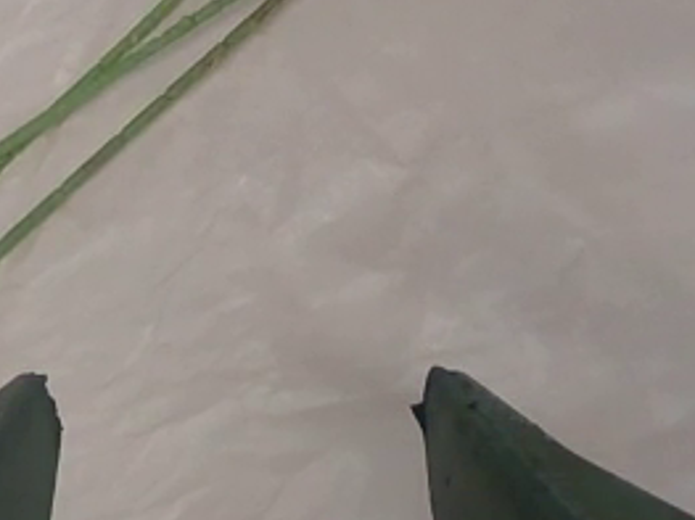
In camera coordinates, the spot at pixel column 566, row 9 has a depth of 0.342 m.
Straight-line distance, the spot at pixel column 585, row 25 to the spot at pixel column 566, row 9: 0.008 m.
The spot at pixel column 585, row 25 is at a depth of 0.340 m.
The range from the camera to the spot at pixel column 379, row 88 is 0.353 m.
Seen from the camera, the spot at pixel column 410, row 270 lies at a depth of 0.341 m.
